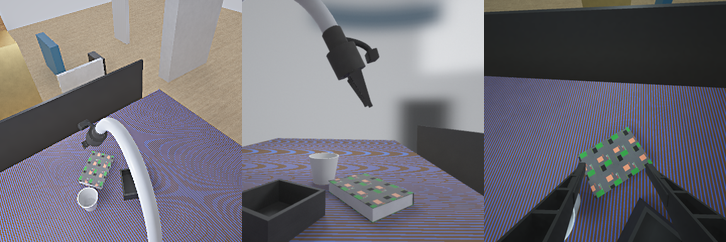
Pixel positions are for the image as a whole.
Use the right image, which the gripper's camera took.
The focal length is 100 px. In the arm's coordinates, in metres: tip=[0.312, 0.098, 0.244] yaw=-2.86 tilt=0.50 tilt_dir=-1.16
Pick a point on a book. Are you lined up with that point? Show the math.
Book: at (613, 162)
Where the gripper would land: (614, 160)
Offset right in the picture ≈ -0.002 m
Offset up in the picture ≈ -0.005 m
Picture right, in the arm's axes = (cos(yaw), sin(yaw)) = (cos(-2.86), sin(-2.86)) = (-0.961, -0.278)
Picture up, in the arm's axes = (-sin(yaw), cos(yaw)) = (0.278, -0.961)
Move = offset right × picture right + offset up × picture up = -0.002 × (-0.961, -0.278) + (-0.005) × (0.278, -0.961) = (0.001, 0.005) m
New position = tip + move = (0.312, 0.098) + (0.001, 0.005) = (0.313, 0.103) m
Distance to move = √(0.001² + 0.005²) = 0.005 m
Lined up (within 0.02 m)? 0.005 < 0.02, so yes
